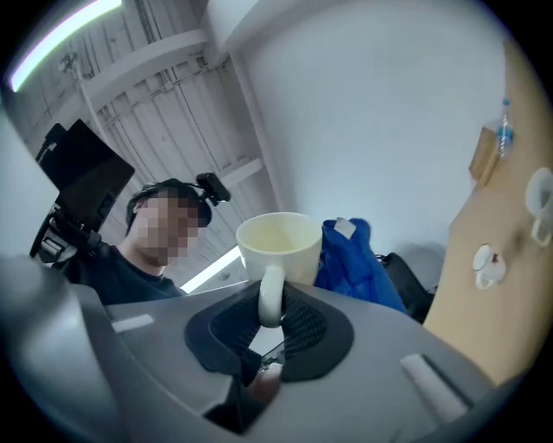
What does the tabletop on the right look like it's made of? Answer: Wood
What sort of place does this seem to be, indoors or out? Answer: Indoors, in a white-walled room
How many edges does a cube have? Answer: 12 edges
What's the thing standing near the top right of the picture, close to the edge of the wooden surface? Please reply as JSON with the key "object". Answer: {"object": "plastic bottle"}
Find the depth of pixel (339,189). A rough figure will do. Say it as you would aloud. Answer: one hundred ten centimetres
Report the depth value at the cream mug at (278,247). A rough figure will do. Say it as you would aloud. Answer: fourteen centimetres
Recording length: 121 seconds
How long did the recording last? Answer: 121 seconds
